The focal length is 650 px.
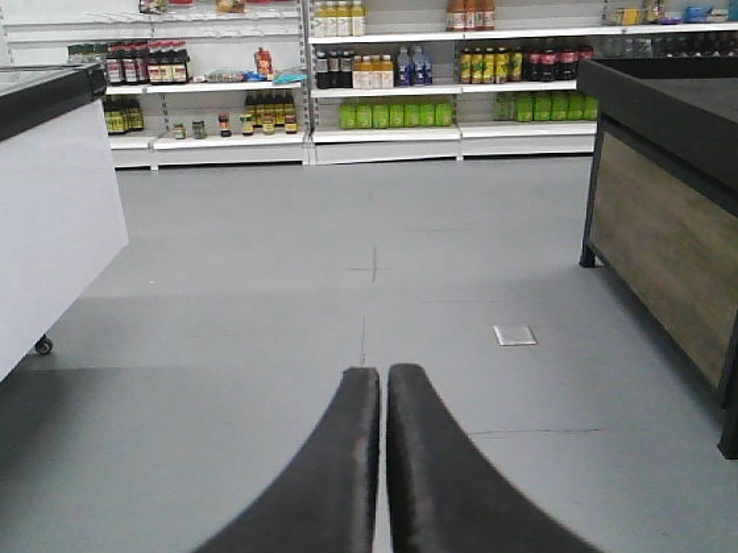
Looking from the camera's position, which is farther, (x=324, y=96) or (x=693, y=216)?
(x=324, y=96)

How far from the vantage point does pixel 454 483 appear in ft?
0.26

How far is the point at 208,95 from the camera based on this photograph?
4014 millimetres

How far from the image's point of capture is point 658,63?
2.13 metres

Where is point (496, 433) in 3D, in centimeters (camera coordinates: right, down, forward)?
(30.2, 37.5, 156.4)

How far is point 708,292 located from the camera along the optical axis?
4.983 ft

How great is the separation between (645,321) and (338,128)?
2.48m

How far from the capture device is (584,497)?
1368 millimetres

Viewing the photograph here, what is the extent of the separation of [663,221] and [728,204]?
336 mm

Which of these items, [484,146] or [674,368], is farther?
[484,146]

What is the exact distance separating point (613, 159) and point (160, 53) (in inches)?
108.09

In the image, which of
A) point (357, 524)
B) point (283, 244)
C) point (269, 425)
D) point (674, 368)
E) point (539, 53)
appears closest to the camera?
point (357, 524)

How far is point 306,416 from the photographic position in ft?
5.42

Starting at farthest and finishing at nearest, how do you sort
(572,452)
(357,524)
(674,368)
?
(674,368) → (572,452) → (357,524)

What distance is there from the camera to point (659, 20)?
3701 mm

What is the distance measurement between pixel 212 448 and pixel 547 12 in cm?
333.6

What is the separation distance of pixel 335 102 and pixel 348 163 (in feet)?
1.45

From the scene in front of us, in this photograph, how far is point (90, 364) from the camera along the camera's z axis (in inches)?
75.76

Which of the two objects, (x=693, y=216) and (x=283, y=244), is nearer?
(x=693, y=216)

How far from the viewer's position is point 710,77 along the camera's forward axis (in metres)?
2.15

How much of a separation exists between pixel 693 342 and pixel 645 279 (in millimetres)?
317

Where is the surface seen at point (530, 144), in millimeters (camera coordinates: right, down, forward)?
(945, -777, 3783)

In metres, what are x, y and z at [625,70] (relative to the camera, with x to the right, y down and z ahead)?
(0.853, -0.688, 2.146)
